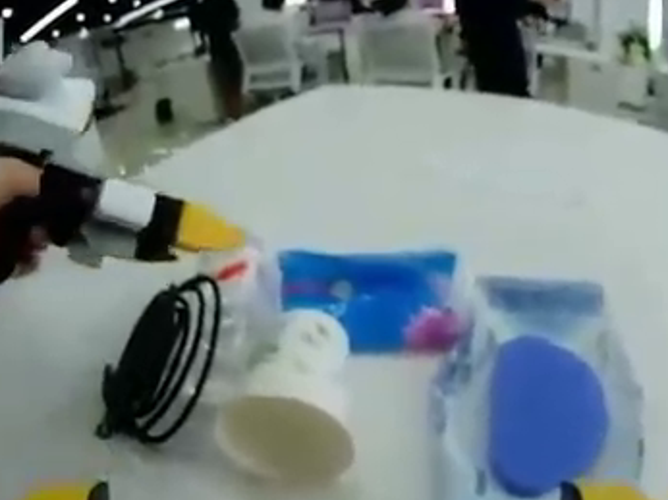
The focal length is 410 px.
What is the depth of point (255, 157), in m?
0.63
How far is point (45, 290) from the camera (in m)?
0.40
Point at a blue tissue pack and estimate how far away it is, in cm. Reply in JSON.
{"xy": [539, 356], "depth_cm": 23.6}
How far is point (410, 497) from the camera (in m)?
0.19
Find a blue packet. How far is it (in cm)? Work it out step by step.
Pixel: (389, 298)
Endpoints: (282, 302), (450, 302)
Size in the image = 450 - 282 = 168 px
True size ≈ 11.9 cm
Depth = focal length · true size / size in the image = 410 · 11.9 / 168 = 29.0 cm
